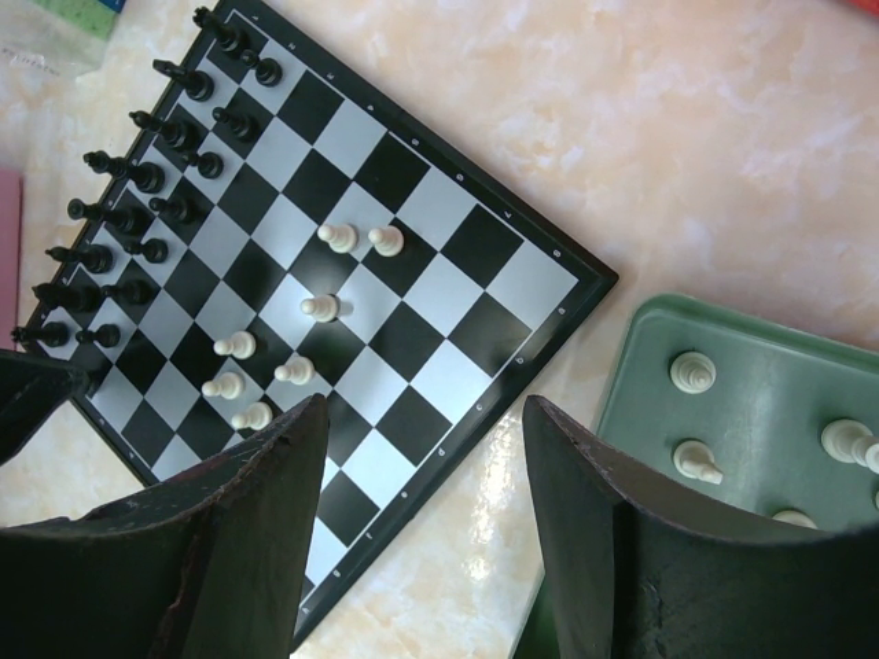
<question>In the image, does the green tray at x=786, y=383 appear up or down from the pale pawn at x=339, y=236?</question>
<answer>down</answer>
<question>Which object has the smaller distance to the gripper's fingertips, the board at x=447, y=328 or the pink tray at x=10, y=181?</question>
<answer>board</answer>
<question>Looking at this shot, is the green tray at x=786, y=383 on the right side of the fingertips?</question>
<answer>Yes.</answer>
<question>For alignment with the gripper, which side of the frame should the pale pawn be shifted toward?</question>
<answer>right</answer>
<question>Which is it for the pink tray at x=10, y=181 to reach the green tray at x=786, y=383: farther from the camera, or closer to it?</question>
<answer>closer</answer>
